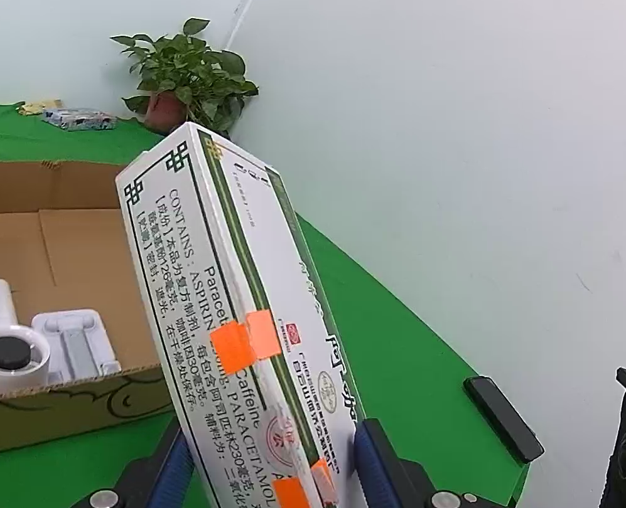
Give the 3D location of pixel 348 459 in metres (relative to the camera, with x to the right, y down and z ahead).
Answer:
(0.011, 0.059, 0.100)

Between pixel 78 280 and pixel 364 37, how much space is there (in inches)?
32.66

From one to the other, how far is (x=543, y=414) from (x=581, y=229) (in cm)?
32.3

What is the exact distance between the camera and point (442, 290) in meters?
0.702

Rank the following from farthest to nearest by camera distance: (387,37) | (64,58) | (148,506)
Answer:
(64,58), (387,37), (148,506)

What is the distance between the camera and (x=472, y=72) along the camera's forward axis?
2.187 feet

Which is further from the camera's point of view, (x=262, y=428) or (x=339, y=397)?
(x=339, y=397)

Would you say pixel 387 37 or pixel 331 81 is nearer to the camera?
pixel 387 37

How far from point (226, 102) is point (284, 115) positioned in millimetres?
209

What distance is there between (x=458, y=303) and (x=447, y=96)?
16.16 inches

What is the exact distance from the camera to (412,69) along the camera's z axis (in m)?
0.755

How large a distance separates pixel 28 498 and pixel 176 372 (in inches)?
7.35

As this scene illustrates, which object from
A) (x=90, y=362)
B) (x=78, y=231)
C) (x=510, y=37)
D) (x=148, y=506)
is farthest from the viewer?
(x=510, y=37)

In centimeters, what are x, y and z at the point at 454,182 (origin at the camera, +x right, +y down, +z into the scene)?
(27.0, -14.3, 69.6)

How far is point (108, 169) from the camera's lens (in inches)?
18.37

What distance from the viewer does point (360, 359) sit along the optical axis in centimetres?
48.8

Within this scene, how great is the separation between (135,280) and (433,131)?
0.616m

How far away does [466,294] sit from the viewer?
67.1 cm

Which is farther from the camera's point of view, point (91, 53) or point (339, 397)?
point (91, 53)

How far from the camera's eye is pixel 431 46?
72.3cm

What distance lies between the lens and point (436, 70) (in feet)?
2.357

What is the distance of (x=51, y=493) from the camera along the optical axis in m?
0.164

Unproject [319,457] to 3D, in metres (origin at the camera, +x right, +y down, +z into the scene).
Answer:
(0.002, 0.050, 0.086)
